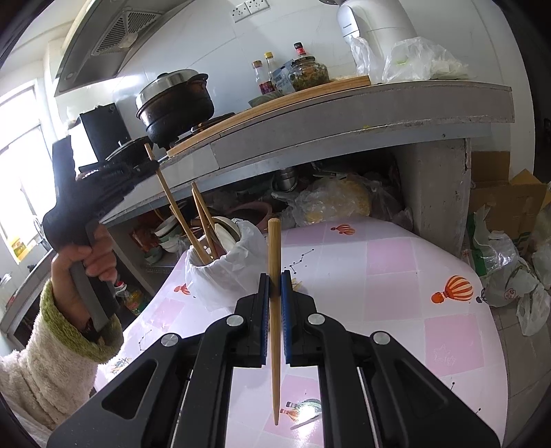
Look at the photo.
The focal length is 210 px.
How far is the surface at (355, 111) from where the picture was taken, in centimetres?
Roughly 27.0cm
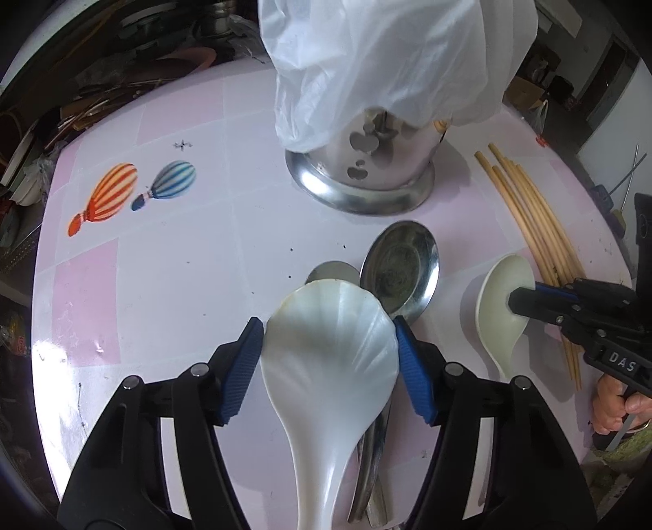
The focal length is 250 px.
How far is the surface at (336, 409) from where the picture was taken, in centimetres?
Roughly 11.1cm
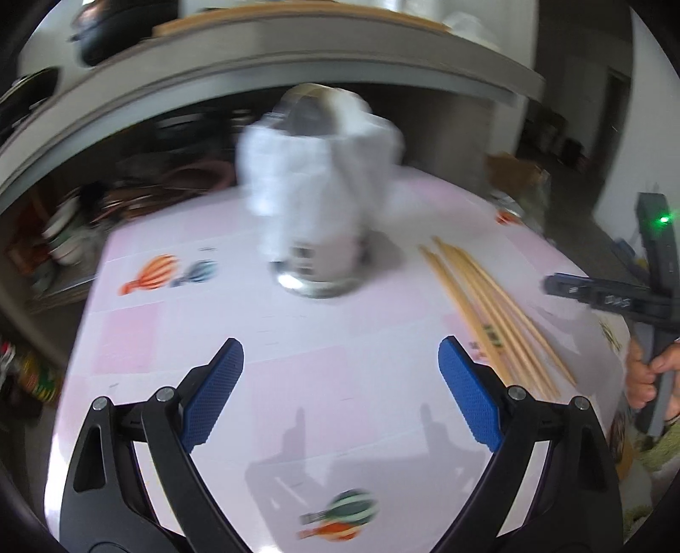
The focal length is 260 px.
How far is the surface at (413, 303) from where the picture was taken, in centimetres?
Roughly 27.2cm
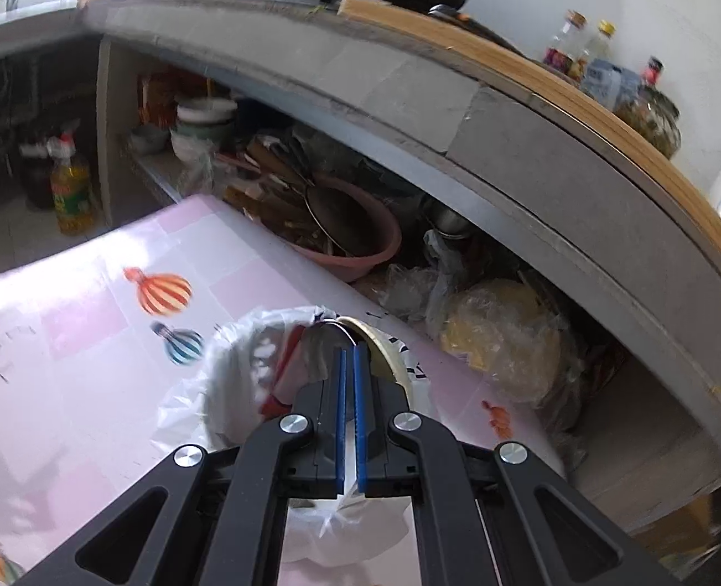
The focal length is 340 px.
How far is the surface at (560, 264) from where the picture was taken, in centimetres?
Roughly 23.4cm
